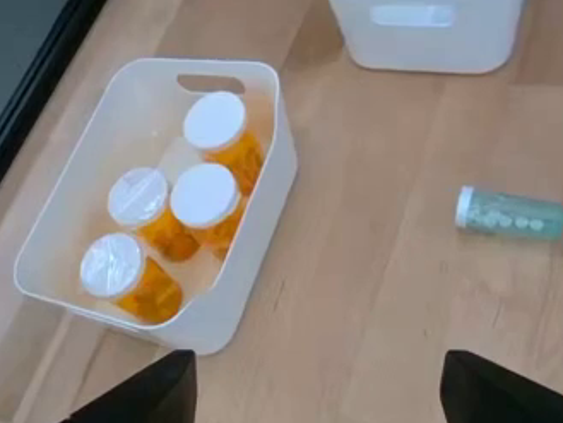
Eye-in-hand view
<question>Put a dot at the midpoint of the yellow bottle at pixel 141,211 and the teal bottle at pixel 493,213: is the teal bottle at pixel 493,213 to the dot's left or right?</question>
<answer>Right.</answer>
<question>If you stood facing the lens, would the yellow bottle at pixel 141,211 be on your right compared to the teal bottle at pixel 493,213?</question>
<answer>Yes.</answer>
